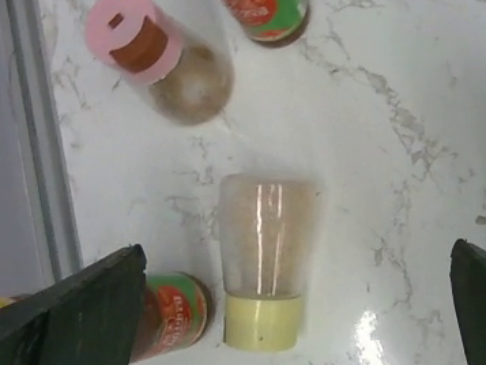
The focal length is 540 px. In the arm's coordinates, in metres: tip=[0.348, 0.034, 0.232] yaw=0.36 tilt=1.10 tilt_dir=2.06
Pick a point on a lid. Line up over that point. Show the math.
Lid: pixel (259, 324)
Where the gripper would land: (380, 280)
Offset right in the image ≈ -0.069 m
Offset up in the image ≈ -0.026 m
Image right, in the arm's axes = (cos(yaw), sin(yaw)) = (cos(0.36), sin(0.36)) = (0.936, 0.352)
Image up, in the arm's axes = (-sin(yaw), cos(yaw)) = (-0.352, 0.936)
Move = offset right * image right + offset up * image up = -0.069 * (0.936, 0.352) + (-0.026) * (-0.352, 0.936) = (-0.055, -0.049) m
Target = tip + move = (0.348, 0.034) + (-0.055, -0.049) = (0.293, -0.015) m
Distance to move = sqrt((-0.055)^2 + (-0.049)^2) = 0.074 m
Lined up before moving (within 0.02 m)? 0.074 >= 0.02, so no
